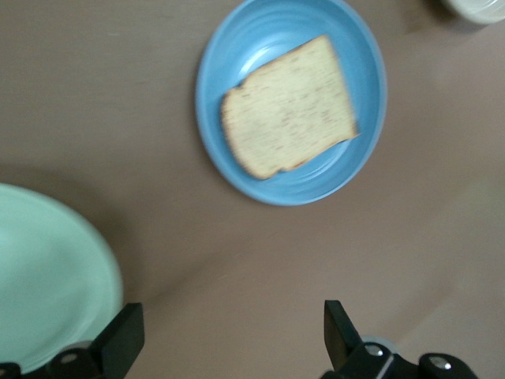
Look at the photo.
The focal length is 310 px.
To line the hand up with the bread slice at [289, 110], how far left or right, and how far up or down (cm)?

right: 4.4cm, then up: 12.9cm

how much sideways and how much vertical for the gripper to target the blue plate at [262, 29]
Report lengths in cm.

right: 1.7cm, then up: 20.1cm

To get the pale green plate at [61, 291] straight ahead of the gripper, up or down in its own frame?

down

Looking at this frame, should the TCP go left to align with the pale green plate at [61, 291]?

yes

